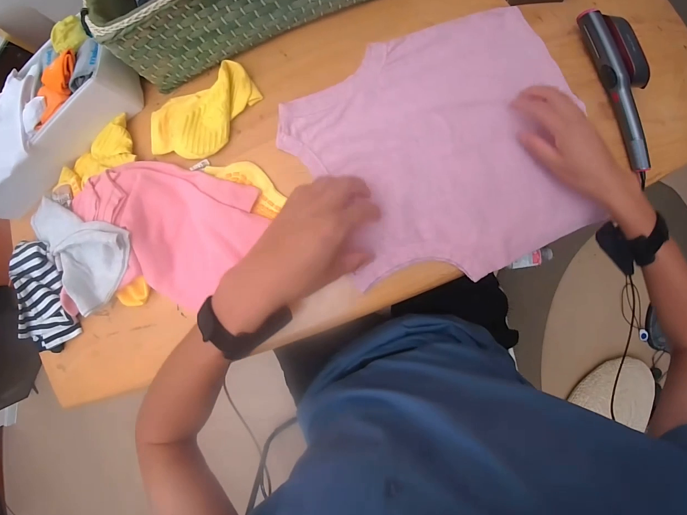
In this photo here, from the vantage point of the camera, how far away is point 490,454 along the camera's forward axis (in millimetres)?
207

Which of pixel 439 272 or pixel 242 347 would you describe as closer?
pixel 242 347

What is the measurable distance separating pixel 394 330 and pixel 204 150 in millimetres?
365

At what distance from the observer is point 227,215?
1.233ft

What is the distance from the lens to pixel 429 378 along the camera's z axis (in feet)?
1.146

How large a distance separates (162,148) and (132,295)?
20.4 centimetres

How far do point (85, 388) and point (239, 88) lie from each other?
1.781 feet

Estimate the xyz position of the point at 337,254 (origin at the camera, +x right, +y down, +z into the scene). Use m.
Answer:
(-0.006, -0.003, 0.306)

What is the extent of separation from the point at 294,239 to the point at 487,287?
0.452 metres

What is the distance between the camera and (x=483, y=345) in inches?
17.84

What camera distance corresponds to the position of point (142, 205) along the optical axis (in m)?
0.371

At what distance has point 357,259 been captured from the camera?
341 millimetres

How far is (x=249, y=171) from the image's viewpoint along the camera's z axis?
15.13 inches

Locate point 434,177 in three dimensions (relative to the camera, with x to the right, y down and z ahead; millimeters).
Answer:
(103, -91, 370)

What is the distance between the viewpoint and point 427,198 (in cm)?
37.2

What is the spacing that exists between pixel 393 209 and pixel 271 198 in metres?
0.140

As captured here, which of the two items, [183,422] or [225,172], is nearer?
[183,422]

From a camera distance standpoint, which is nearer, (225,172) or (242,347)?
(242,347)

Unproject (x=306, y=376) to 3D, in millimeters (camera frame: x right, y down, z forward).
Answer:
(-61, 200, 547)

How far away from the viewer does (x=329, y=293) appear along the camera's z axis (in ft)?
1.282

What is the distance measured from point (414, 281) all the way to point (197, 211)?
0.900ft
